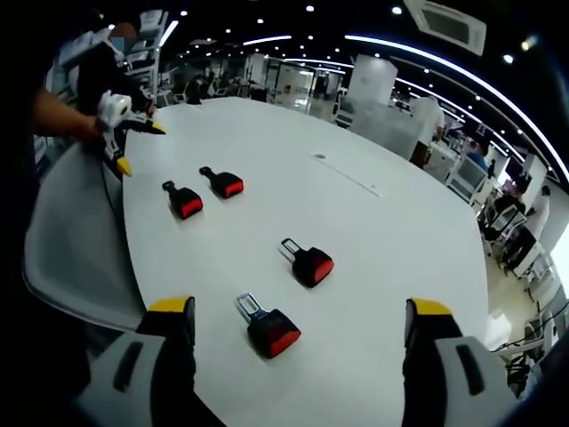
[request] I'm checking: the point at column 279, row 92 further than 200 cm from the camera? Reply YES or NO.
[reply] YES
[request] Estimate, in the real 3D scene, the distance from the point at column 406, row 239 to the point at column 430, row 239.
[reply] Looks like 10.4 cm.
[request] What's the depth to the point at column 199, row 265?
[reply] 24.8 cm, roughly.
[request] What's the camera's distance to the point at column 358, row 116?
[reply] Maybe 103.9 cm.
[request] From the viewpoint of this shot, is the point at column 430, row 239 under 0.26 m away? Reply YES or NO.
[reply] NO
